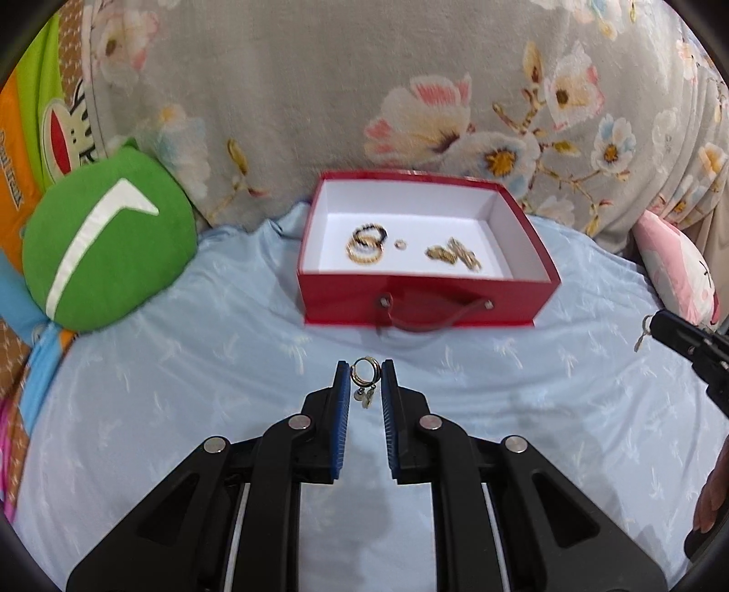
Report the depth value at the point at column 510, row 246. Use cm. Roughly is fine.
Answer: 43 cm
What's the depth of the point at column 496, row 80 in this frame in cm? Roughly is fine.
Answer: 32 cm
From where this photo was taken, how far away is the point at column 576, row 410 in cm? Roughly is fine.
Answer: 24 cm
